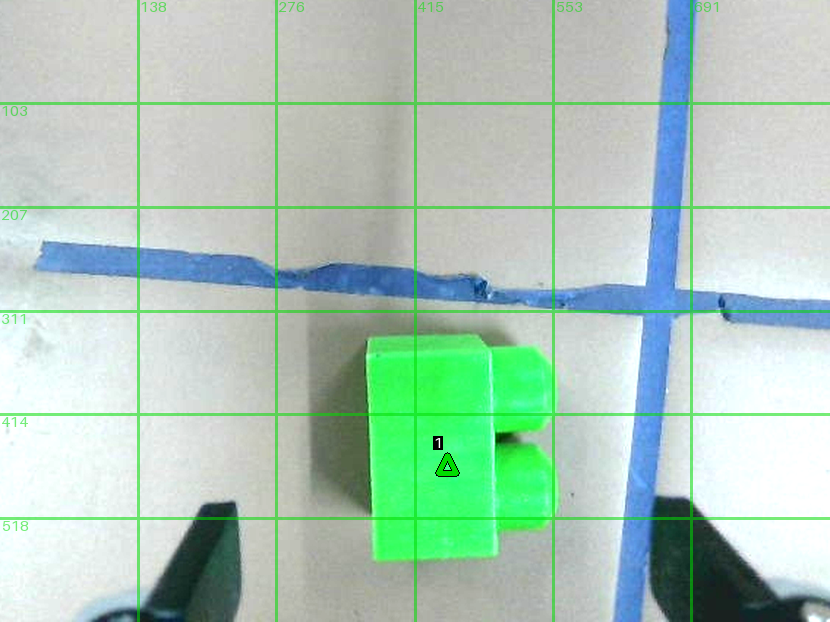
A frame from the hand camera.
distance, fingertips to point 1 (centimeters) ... 4
